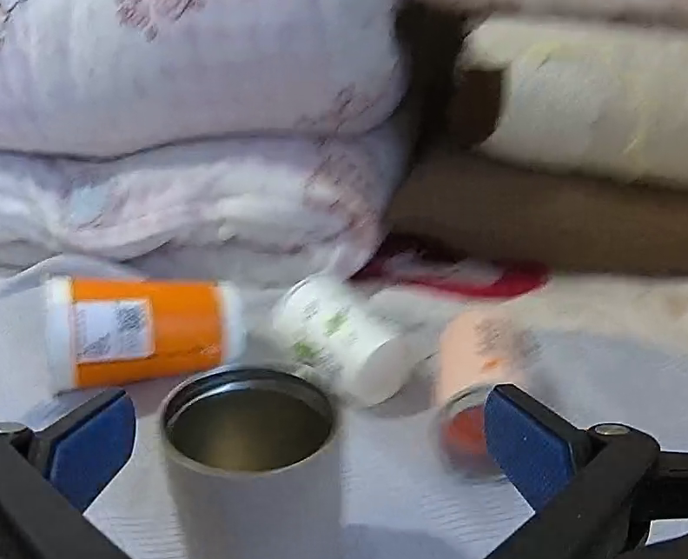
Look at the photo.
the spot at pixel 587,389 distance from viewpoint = 423 millimeters
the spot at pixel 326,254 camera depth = 563 millimeters
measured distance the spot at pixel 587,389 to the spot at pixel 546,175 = 258 millimeters
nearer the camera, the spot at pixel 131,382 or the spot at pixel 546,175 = The spot at pixel 131,382
